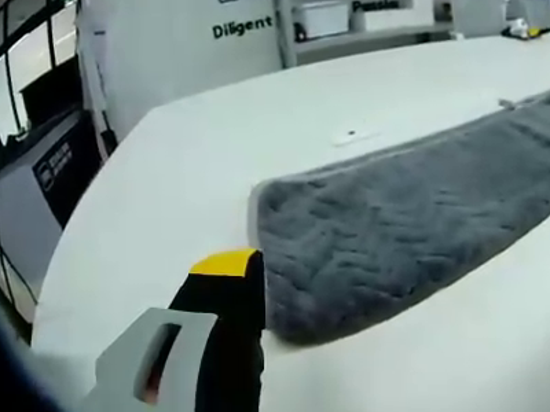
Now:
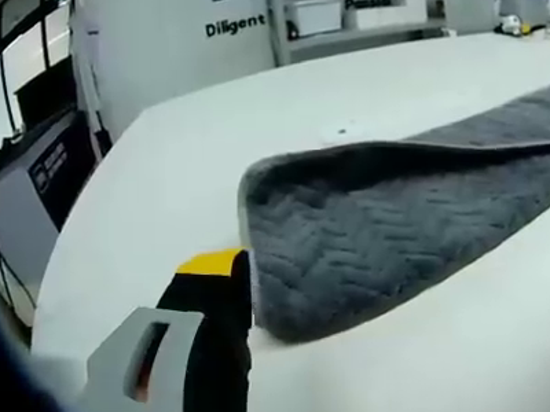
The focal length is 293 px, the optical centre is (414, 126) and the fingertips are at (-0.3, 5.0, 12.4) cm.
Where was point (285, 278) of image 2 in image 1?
[294, 279]
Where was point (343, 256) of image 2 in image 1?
[352, 257]
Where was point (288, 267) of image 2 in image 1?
[298, 268]
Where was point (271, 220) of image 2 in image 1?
[281, 221]
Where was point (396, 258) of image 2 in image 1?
[407, 260]
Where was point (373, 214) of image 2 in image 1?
[383, 216]
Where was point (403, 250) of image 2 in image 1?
[413, 252]
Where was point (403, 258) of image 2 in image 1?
[414, 260]
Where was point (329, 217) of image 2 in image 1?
[339, 218]
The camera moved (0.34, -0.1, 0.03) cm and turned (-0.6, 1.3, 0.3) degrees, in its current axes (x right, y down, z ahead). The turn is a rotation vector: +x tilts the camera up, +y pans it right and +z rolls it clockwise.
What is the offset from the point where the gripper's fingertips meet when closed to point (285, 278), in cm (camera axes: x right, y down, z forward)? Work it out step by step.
Same point in image 1: (294, 279)
Lens distortion: too large to triangulate
Depth: about 14.4 cm
Right of the camera: about -7.6 cm
Down from the camera: about 9.0 cm
Offset = (right, down, depth) - fingertips = (-7.6, 9.0, 14.4) - (-0.3, 5.0, 12.4) = (-7.3, 4.0, 2.0) cm
Between the fingers? no
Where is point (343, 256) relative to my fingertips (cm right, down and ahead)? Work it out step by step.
Same point in image 1: (352, 257)
Lens distortion: too large to triangulate
Depth: about 17.7 cm
Right of the camera: about -4.8 cm
Down from the camera: about 8.6 cm
Offset = (right, down, depth) - fingertips = (-4.8, 8.6, 17.7) - (-0.3, 5.0, 12.4) = (-4.5, 3.6, 5.3) cm
Between the fingers? no
